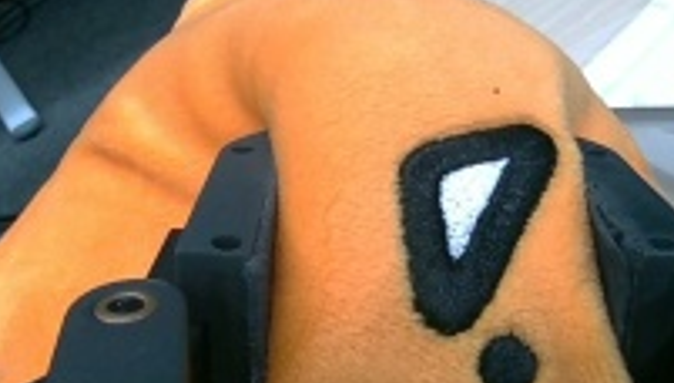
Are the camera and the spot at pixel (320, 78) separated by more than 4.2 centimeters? yes
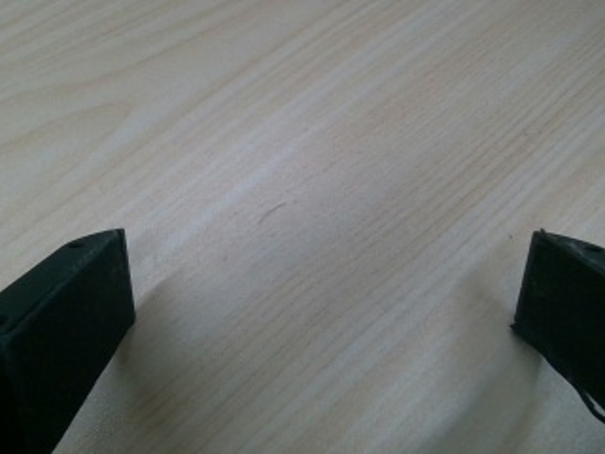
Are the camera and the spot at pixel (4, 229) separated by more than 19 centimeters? no
